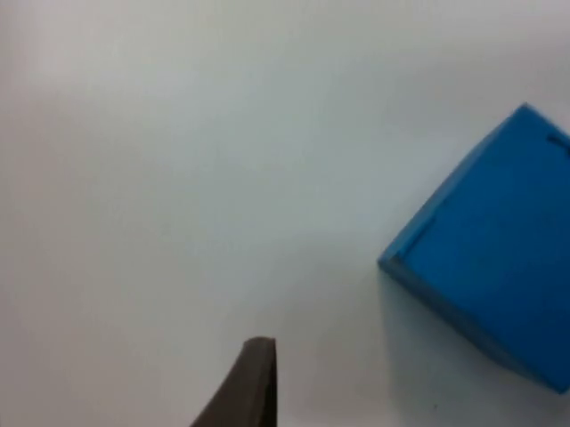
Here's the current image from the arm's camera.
(1) Tell me how far it is between pixel column 240, row 47 and pixel column 39, row 405. Report lengths in inches. Round it.
Solution: Approximately 5 inches
(2) Along the viewing direction, how far away is pixel column 132, row 282 (inches)? Round it.
Solution: Approximately 7 inches
(3) Check: pixel column 539, row 73 nearer than 4.6 inches to camera? True or false?
Solution: False
(4) How far does the camera sit from pixel column 39, row 405 (inches)? Round it.
Solution: Approximately 7 inches
(5) need distance pixel column 539, row 73 to pixel column 132, row 282
Report lengths in inches. Round it.
Solution: Approximately 6 inches
(6) the depth at pixel column 123, row 253 (inches)? Round it.
Solution: Approximately 7 inches
(7) please estimate depth for pixel column 242, row 20
Report lengths in inches. Round it.
Solution: Approximately 7 inches
(8) What's the straight distance from pixel column 44, row 16 over to pixel column 242, row 20 (inches)? Round it.
Solution: Approximately 3 inches
